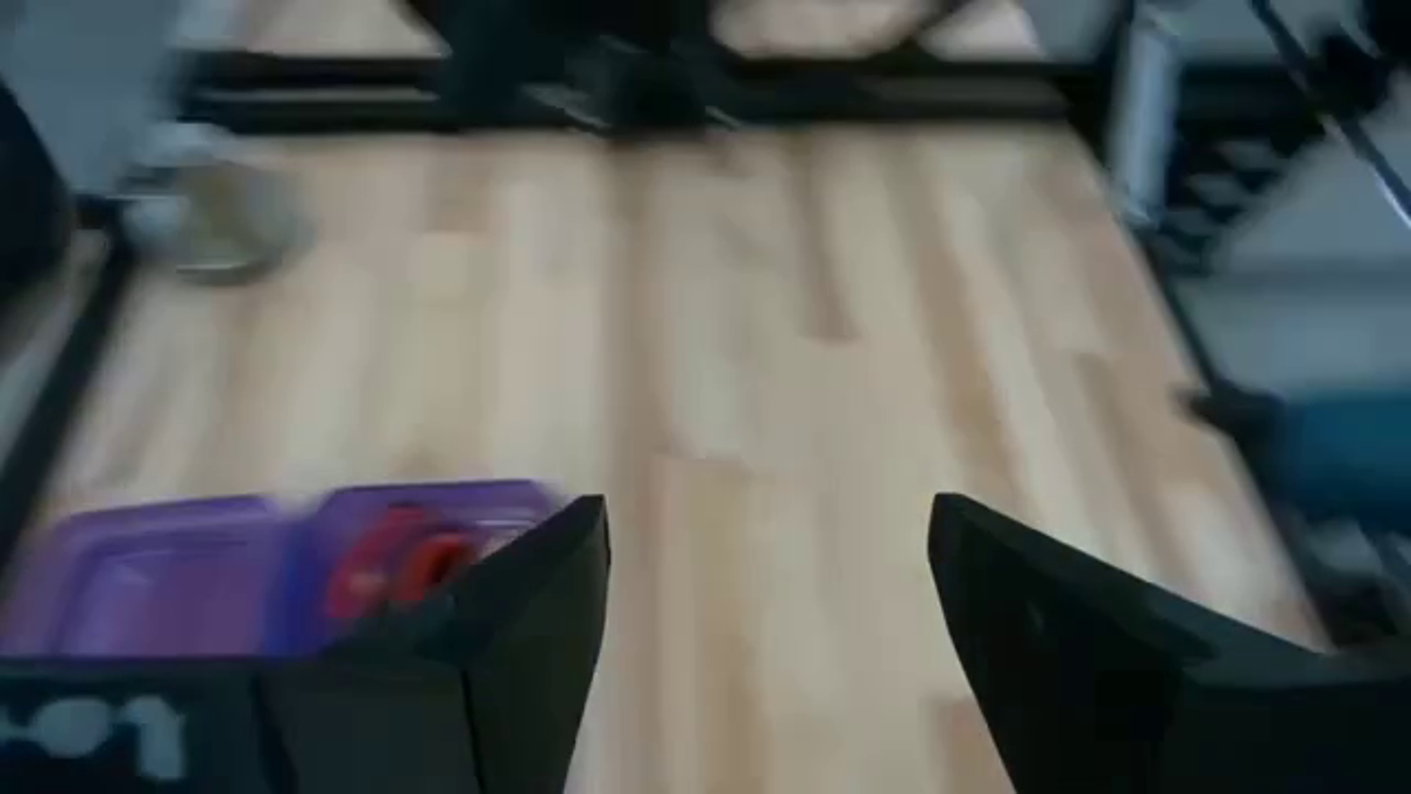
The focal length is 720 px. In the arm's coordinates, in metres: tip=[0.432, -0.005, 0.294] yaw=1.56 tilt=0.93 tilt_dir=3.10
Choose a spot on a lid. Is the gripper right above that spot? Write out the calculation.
Lid: at (148, 581)
Where the gripper would land: (713, 763)
Error right in the picture ~ -0.308 m
Error up in the picture ~ 0.087 m
Picture right, in the arm's axes = (cos(yaw), sin(yaw)) = (cos(1.56), sin(1.56)) = (0.011, 1.000)
Picture up, in the arm's axes = (-sin(yaw), cos(yaw)) = (-1.000, 0.011)
Move = error right * picture right + error up * picture up = -0.308 * (0.011, 1.000) + 0.087 * (-1.000, 0.011) = (-0.090, -0.307) m
New position = tip + move = (0.432, -0.005) + (-0.090, -0.307) = (0.342, -0.312) m
Distance to move = sqrt((-0.090)**2 + (-0.307)**2) = 0.320 m
Lined up (within 0.02 m)? 0.320 >= 0.02, so no
